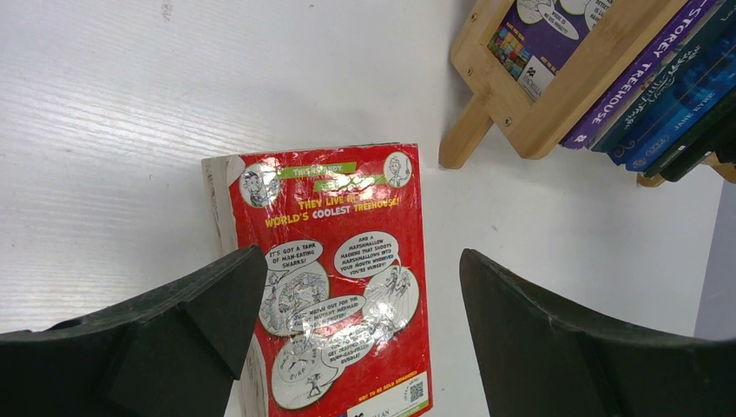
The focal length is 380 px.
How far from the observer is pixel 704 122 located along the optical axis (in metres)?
0.27

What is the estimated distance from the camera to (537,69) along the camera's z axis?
0.943ft

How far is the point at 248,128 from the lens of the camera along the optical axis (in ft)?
0.93

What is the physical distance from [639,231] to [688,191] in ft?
0.46

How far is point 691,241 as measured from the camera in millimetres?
606

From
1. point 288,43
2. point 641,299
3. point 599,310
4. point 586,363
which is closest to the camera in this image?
point 586,363

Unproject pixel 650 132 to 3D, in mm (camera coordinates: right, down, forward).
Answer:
(202, -58, 271)

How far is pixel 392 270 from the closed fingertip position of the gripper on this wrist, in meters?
0.10

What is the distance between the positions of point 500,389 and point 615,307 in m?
0.54

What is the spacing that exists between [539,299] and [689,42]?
0.792 ft

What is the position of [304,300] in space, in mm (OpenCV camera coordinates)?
(-39, 50, 214)

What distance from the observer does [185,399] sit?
88 mm

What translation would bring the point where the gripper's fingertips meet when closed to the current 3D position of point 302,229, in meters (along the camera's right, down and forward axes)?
(-0.034, -0.007, 0.060)

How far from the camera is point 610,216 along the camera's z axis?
501 millimetres

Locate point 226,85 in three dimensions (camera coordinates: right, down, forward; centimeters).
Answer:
(-10.7, -9.3, 27.4)

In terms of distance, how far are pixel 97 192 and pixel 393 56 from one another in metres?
0.25

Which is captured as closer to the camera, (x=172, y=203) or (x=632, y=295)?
(x=172, y=203)

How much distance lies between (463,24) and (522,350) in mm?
326

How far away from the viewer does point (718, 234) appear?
2.102ft

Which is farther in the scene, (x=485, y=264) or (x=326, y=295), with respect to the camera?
(x=326, y=295)

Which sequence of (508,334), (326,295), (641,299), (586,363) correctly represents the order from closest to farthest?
(586,363) → (508,334) → (326,295) → (641,299)

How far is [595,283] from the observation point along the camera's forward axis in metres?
0.50

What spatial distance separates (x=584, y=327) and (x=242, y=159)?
0.16 metres

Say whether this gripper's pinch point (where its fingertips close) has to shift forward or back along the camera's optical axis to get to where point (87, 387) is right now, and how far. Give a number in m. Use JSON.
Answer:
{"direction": "back", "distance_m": 0.090}

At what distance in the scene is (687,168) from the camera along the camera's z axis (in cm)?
29.8

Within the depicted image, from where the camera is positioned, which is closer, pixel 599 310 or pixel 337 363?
pixel 337 363

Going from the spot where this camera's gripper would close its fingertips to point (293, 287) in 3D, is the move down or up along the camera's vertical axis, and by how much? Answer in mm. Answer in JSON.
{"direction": "down", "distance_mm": 25}
